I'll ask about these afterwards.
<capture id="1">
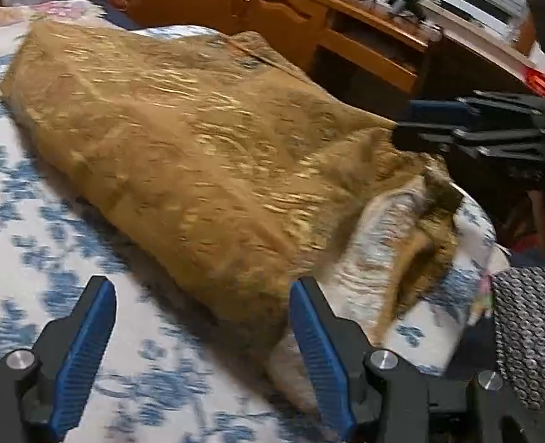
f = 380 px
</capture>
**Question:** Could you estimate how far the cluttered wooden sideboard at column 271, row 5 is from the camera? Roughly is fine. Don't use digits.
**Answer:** one hundred thirty centimetres

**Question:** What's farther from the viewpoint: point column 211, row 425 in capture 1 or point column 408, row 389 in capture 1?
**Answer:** point column 211, row 425 in capture 1

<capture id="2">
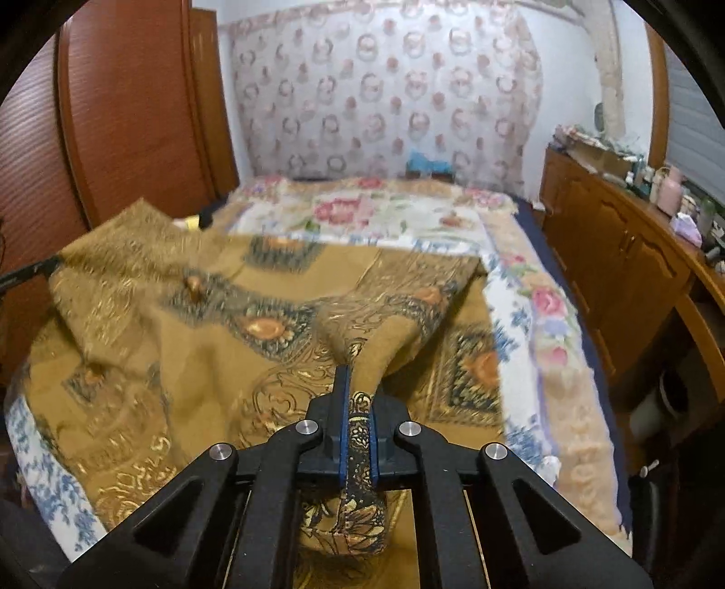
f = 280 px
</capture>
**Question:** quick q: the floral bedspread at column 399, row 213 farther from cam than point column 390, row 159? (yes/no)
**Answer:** no

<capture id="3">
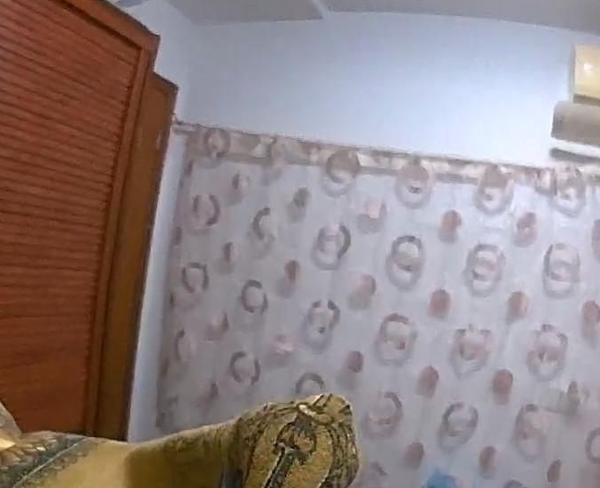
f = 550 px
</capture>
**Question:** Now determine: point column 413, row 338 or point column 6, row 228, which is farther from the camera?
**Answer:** point column 413, row 338

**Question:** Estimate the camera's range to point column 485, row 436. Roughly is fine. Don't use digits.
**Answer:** two hundred centimetres

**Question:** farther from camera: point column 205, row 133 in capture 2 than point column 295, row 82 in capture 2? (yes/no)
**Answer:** no

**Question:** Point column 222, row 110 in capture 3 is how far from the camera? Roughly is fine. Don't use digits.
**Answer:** two hundred fifty-seven centimetres

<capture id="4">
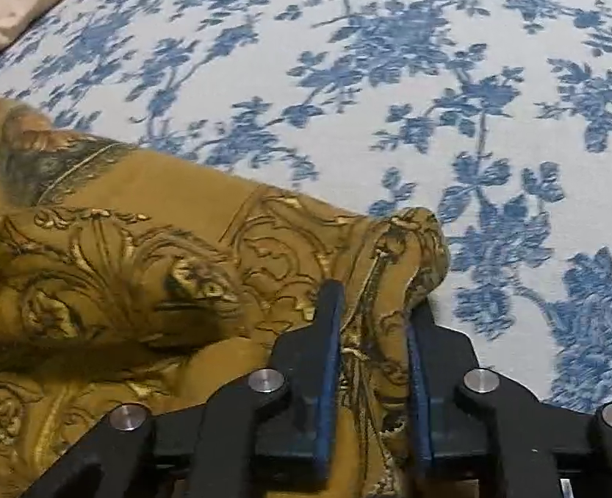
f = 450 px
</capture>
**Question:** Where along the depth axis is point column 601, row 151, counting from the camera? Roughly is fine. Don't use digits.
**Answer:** fourteen centimetres

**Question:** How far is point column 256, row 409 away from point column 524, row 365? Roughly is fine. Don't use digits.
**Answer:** eight centimetres

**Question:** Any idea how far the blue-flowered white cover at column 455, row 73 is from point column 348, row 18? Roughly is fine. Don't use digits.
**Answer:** eight centimetres

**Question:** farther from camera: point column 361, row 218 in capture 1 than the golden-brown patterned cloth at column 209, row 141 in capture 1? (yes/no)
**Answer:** yes

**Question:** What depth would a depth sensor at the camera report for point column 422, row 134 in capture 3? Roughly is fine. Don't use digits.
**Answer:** two hundred twenty-four centimetres

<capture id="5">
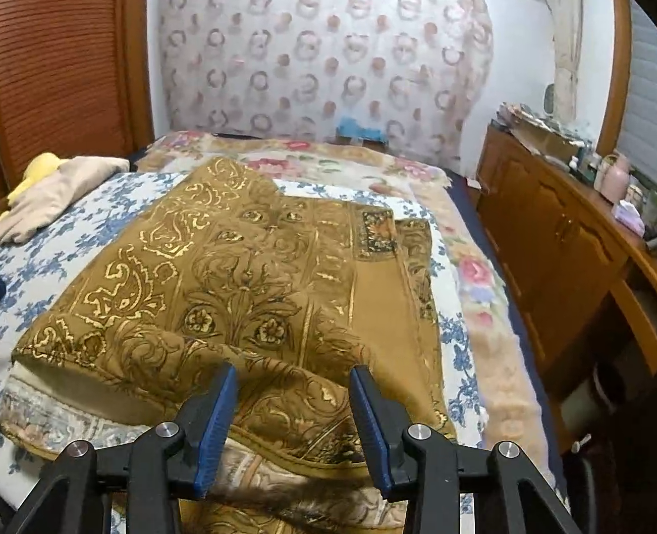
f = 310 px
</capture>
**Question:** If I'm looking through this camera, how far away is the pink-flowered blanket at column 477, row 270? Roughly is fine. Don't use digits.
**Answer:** eighty centimetres

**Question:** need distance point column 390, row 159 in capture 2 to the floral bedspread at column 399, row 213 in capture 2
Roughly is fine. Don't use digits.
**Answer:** one hundred five centimetres

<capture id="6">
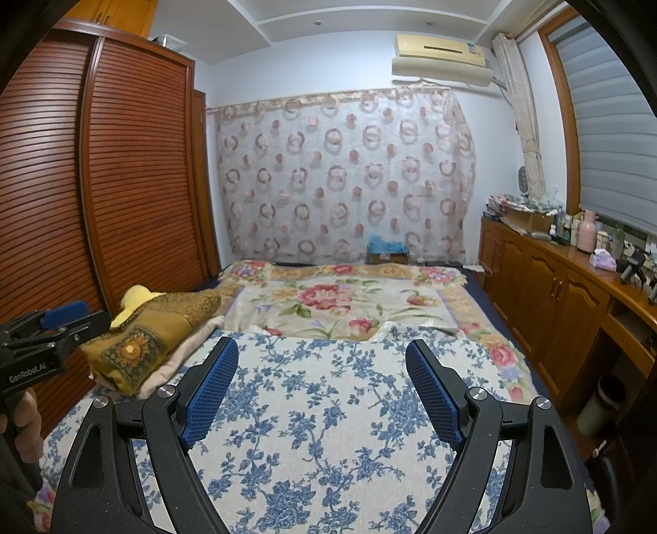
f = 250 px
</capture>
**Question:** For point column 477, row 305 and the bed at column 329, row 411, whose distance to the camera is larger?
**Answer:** point column 477, row 305

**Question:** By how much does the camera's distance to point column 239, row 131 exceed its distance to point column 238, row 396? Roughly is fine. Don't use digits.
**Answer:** one hundred sixty-two centimetres

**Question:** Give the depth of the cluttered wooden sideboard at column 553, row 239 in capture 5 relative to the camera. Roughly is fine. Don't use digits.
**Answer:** one hundred eleven centimetres

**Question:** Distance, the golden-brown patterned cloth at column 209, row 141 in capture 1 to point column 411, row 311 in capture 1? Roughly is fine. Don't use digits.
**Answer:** seventeen centimetres

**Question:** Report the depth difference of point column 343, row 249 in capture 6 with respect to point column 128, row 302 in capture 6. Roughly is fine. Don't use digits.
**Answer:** one hundred fifty-six centimetres

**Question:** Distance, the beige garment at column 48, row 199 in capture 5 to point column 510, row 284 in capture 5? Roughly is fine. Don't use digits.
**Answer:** one hundred eighty-three centimetres

